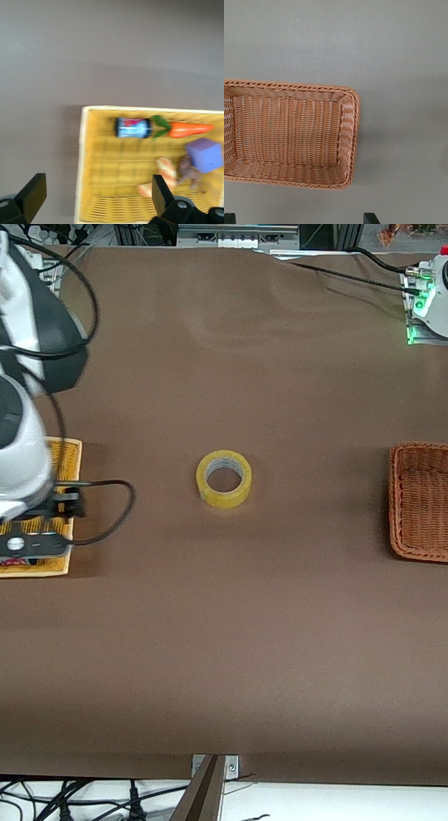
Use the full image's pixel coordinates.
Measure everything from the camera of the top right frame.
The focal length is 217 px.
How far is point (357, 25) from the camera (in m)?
0.48
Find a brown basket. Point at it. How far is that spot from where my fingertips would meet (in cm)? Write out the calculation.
Where the fingertips would meet: pixel (300, 217), depth ≈ 16.4 cm
Brown basket: pixel (284, 86), depth ≈ 45.0 cm
Forward = object depth − fingertip depth = 45.0 − 16.4 = 28.6 cm
Right of the fingertips ≈ -5.1 cm
Down from the fingertips ≈ -16.7 cm
Distance = √(forward² + right² + down²) = √(28.6² + (-5.1)² + (-16.7)²) = 33.5 cm
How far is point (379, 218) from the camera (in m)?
0.60
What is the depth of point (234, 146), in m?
0.56
